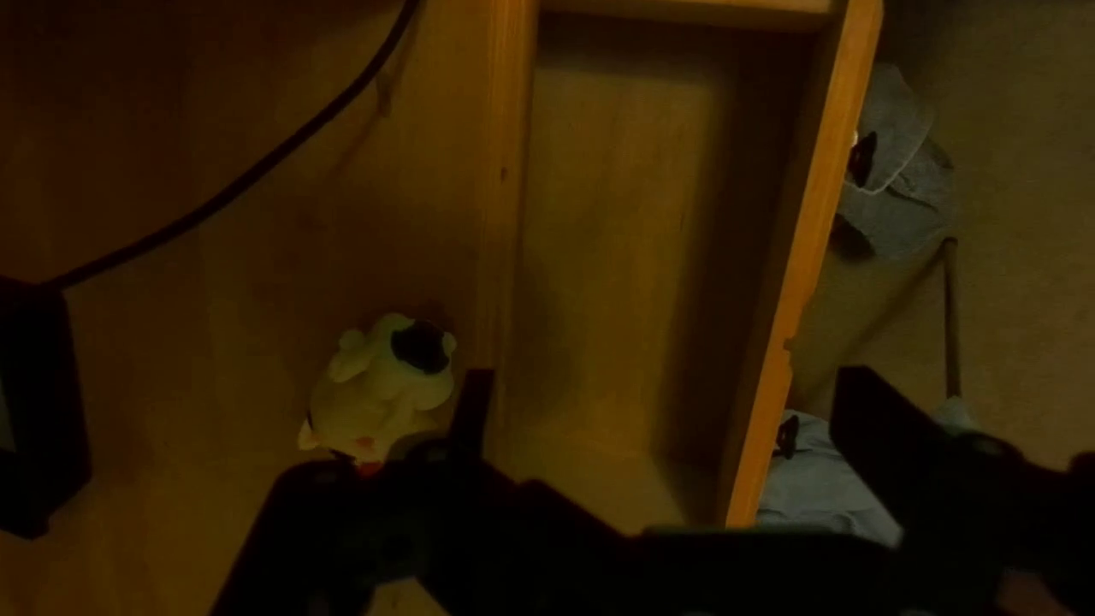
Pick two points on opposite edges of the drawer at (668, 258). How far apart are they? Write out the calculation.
Real span ≈ 16.4 cm
Endpoints: (482, 245), (819, 270)
Span in the image = sqrt((819 - 482)^2 + (270 - 245)^2) = 338 px
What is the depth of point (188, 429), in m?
0.43
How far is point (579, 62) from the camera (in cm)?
39.3
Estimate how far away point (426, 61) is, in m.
0.30
